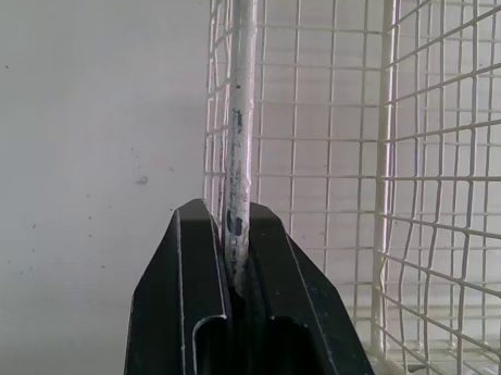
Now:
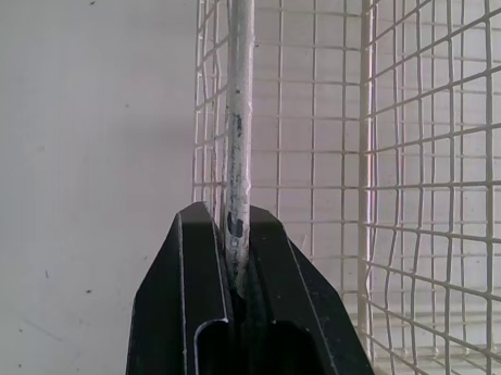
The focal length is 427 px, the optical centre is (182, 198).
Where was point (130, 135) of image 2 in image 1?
[4, 100]
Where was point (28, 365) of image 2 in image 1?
out of view
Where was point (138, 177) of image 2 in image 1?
[14, 144]
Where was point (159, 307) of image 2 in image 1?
on the gripper
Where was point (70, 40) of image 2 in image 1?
out of view
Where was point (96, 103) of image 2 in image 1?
out of view
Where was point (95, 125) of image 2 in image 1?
out of view
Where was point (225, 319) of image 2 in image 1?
on the gripper
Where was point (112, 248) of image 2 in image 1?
out of view
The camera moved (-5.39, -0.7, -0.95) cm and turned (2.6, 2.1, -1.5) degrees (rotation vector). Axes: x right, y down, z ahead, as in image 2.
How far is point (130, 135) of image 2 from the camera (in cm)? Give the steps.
Match in image 1: (4, 100)
Lens distortion: small
Without the rotation = (4, 100) rotated by (-2.6, -2.1, 1.5) degrees = (-10, 114)
Parallax in x = -10 - 130 = -140 px
Pixels from centre = -10 - 182 = -192 px
Depth = (focal length * move right - pixels from centre * move ahead) / parallax = (427 * (-5.39) - (-192) * (-0.95)) / (-140) = (-2301.53 - 182.4) / (-140) = -2483.93 / (-140) = 17.7 cm
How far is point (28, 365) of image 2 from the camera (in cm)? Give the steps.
Match in image 1: out of view, so can't triangulate
Depth ~ 17.3 cm
